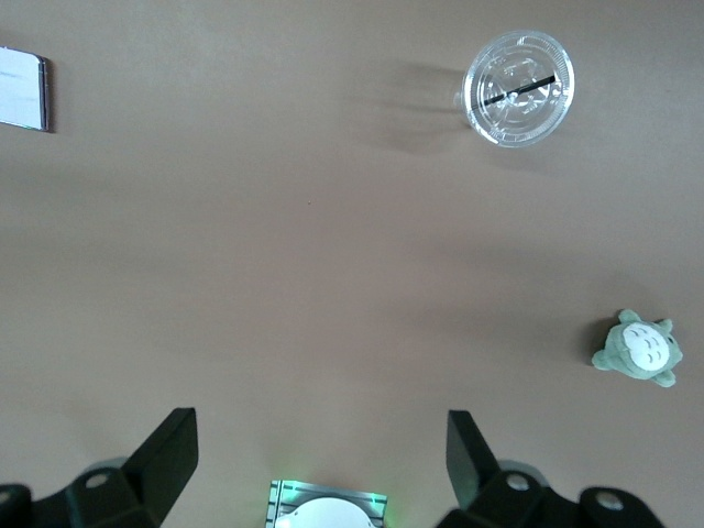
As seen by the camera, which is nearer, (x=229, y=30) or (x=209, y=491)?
(x=229, y=30)

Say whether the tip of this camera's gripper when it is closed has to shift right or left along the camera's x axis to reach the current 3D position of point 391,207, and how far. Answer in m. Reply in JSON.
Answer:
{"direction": "right", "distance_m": 0.058}

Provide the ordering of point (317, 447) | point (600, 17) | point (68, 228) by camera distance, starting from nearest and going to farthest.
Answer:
1. point (600, 17)
2. point (68, 228)
3. point (317, 447)

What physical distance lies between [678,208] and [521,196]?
20.6cm

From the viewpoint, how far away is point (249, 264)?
58.7 cm

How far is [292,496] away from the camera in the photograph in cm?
71.6

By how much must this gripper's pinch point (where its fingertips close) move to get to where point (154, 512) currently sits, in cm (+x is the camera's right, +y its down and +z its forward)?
(-4.5, 0.9, -4.6)

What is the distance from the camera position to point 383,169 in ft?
1.782

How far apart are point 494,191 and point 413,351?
25.2 centimetres

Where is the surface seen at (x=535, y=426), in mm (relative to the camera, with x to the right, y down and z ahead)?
(281, 250, 660)

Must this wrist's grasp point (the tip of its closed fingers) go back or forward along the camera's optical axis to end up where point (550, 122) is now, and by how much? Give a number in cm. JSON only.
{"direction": "forward", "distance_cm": 24.8}

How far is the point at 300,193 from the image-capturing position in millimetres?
555

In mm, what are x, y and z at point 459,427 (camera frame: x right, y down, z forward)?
(33, 50, 132)

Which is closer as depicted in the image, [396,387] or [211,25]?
[211,25]

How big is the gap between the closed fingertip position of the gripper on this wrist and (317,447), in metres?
0.569

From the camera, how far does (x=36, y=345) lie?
0.634 m

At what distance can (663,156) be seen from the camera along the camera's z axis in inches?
20.88

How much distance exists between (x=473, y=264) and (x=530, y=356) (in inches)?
6.75

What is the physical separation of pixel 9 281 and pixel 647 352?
88.0 centimetres

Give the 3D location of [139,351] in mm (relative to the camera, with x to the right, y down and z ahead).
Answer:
(-323, 128, 634)

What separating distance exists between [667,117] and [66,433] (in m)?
0.980

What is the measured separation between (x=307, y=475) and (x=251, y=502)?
115 mm

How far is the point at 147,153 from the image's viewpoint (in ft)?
1.780

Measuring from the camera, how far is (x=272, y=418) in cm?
66.6

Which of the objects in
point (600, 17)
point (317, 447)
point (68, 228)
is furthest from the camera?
point (317, 447)

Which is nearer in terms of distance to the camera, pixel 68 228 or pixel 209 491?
pixel 68 228

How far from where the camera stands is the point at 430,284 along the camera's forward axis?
0.590 meters
